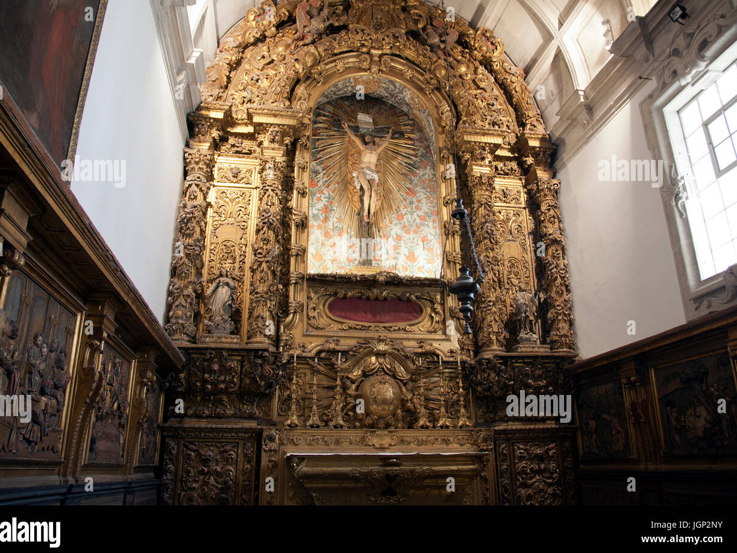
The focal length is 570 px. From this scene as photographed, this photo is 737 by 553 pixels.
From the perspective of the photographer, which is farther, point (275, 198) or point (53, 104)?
point (275, 198)

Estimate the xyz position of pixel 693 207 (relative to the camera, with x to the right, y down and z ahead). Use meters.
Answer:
(4.29, -0.90, 7.52)

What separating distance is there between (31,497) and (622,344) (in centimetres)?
780

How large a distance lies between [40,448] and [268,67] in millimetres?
8611

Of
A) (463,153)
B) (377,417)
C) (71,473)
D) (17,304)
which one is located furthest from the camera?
(463,153)

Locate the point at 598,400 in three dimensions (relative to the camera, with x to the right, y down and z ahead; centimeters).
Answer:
(357, 193, 882)

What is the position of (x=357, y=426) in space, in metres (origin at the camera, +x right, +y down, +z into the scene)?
(-0.18, 2.40, 9.03)

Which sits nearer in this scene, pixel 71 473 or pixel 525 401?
pixel 71 473

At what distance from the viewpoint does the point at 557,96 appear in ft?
36.1

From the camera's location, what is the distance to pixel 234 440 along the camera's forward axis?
848 centimetres

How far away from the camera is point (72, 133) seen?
4635 mm

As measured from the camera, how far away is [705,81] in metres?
7.50

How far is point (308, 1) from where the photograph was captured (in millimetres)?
11518

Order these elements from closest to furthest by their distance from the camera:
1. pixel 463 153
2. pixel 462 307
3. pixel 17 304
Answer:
pixel 17 304 → pixel 462 307 → pixel 463 153

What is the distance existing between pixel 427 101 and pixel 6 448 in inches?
390

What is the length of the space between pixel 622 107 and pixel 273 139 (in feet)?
19.3

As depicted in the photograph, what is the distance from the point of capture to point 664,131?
8.08 metres

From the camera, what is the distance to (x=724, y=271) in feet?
22.2

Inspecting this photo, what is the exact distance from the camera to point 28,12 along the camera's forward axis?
3.89 m

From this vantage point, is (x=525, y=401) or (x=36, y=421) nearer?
(x=36, y=421)

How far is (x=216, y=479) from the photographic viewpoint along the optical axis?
26.9 feet

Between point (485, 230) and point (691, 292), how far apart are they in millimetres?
3719

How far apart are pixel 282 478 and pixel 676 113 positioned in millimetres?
7770
